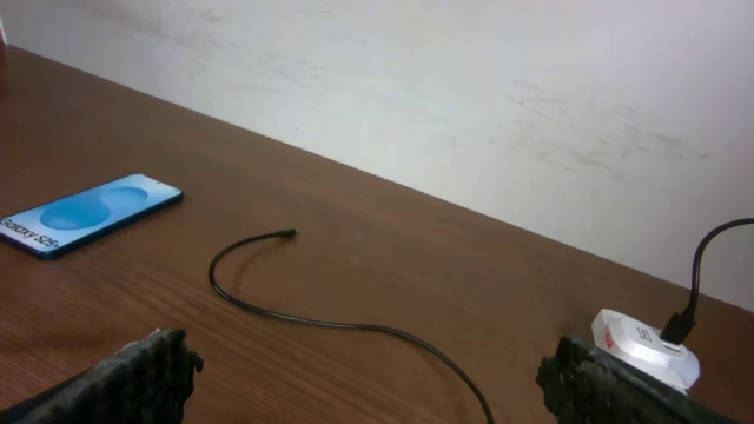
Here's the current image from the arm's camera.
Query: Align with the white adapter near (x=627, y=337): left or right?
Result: Right.
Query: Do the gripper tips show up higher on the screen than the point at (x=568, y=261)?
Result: No.
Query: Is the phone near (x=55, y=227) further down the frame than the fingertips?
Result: No.
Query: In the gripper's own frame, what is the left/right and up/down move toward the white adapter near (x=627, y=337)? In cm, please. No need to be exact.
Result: 22 centimetres to the right / 17 centimetres down.
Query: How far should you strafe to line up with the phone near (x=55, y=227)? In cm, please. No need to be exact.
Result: 30 centimetres to the left.
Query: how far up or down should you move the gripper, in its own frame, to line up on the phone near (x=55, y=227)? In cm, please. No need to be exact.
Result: 9 centimetres down.
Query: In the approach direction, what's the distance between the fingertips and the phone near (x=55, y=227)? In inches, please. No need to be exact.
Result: 9 inches.
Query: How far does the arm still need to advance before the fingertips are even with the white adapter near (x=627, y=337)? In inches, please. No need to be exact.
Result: 7 inches.
